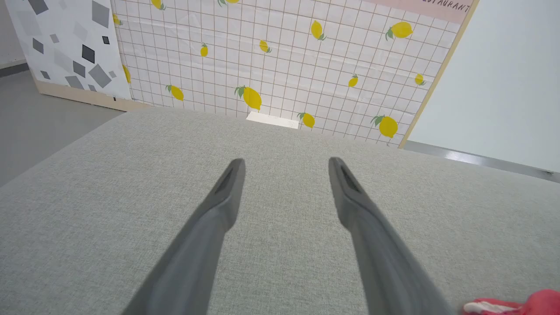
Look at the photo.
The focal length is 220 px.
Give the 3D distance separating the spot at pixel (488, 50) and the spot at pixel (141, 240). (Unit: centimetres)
126.9 cm

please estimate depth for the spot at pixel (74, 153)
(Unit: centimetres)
28.8 cm

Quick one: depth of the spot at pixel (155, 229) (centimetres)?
20.4 cm

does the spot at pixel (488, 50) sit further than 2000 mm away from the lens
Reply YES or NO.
NO

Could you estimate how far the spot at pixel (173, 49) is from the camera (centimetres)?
83.6 cm

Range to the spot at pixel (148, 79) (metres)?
0.922 m

